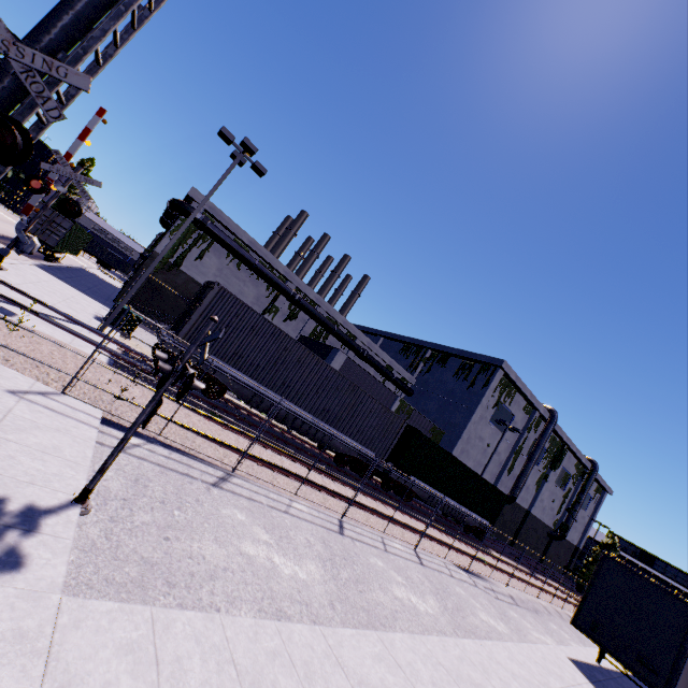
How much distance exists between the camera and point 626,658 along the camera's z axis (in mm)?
10680

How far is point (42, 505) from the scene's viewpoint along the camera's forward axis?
154 inches

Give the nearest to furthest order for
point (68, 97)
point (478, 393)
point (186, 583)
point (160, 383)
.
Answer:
point (160, 383) < point (186, 583) < point (68, 97) < point (478, 393)

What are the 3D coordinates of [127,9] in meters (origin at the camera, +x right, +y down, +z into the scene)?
(-3.49, -5.40, 5.54)

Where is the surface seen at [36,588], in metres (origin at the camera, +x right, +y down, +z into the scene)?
(-2.70, 2.14, 3.02)

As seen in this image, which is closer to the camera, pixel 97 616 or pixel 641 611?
pixel 97 616

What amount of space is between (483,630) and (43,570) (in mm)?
11736

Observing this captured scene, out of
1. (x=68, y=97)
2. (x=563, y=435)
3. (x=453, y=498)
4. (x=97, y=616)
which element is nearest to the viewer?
(x=97, y=616)

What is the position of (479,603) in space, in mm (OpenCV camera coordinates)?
(4839, 9239, 12242)

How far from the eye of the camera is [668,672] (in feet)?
32.8

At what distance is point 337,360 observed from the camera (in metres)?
27.3

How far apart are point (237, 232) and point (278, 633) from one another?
28.9 m

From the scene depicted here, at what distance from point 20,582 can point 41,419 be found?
10.9 feet

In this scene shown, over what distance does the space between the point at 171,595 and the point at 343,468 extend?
45.5 ft

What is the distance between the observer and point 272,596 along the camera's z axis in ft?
18.5

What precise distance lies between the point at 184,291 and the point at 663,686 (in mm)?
32395

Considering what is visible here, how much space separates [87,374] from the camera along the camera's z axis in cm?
834

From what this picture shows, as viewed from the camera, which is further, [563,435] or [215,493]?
[563,435]

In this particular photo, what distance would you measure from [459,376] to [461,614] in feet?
98.7

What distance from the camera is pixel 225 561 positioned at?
564 cm

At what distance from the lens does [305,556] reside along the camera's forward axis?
734 cm

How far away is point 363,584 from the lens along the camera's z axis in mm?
8016

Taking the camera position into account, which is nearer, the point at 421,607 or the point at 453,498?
the point at 421,607
